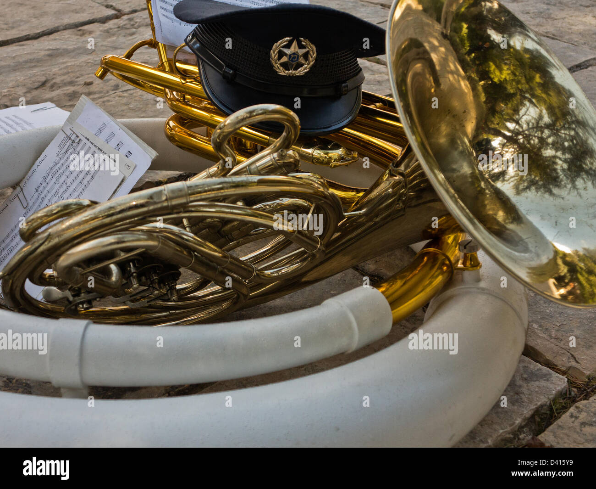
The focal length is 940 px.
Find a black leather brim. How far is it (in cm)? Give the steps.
Pixel: (307, 112)
Edge pixels: (202, 87), (354, 117)
Apparent size = sqrt((354 - 202)**2 + (117 - 87)**2) = 155 px
True size ~ 19.2 cm
Distance = focal length * true size / apparent size = 940 * 19.2 / 155 = 116.4 cm
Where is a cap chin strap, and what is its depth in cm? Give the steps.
Pixel: (268, 85)
Edge pixels: (186, 44), (353, 89)
Apparent size = sqrt((353 - 186)**2 + (89 - 44)**2) = 173 px
True size ~ 21.2 cm
Distance = focal length * true size / apparent size = 940 * 21.2 / 173 = 115.2 cm
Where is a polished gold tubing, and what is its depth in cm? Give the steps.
Pixel: (422, 276)
Edge pixels: (391, 311), (464, 233)
Apparent size = sqrt((464 - 391)**2 + (311 - 233)**2) = 107 px
True size ~ 12.4 cm
Distance = focal length * true size / apparent size = 940 * 12.4 / 107 = 108.9 cm
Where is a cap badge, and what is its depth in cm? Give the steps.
Pixel: (292, 57)
Edge pixels: (269, 59), (316, 55)
Apparent size = sqrt((316 - 269)**2 + (59 - 55)**2) = 47 px
True size ~ 5.6 cm
Distance = focal length * true size / apparent size = 940 * 5.6 / 47 = 112.0 cm
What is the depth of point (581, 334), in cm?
120.5
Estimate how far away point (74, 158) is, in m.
1.174
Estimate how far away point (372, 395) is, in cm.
95.7
